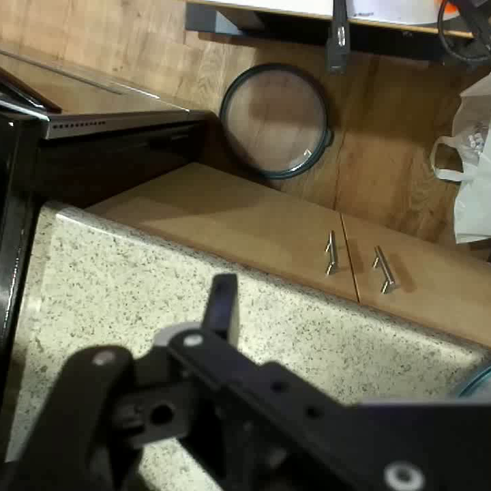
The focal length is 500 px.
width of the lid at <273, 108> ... 28cm
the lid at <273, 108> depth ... 135cm
